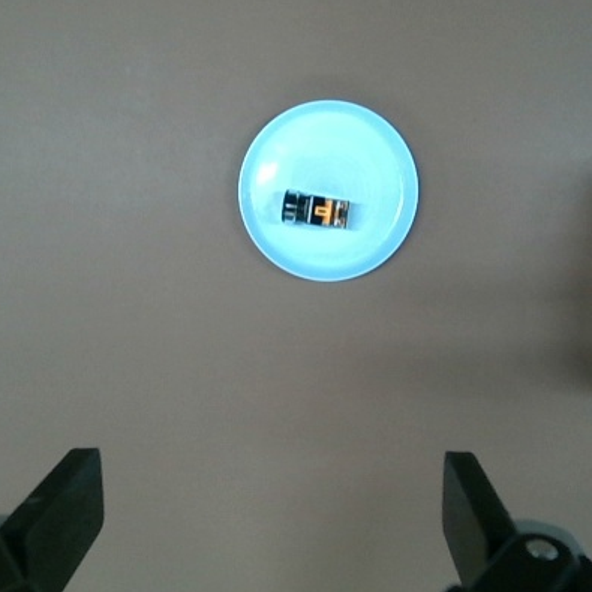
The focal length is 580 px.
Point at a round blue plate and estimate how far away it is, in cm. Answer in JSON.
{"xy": [334, 137], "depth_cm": 60.9}
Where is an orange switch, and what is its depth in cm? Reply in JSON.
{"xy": [319, 212], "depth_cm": 58.5}
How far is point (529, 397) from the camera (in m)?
0.633
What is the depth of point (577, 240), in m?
0.617
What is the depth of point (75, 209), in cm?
62.5
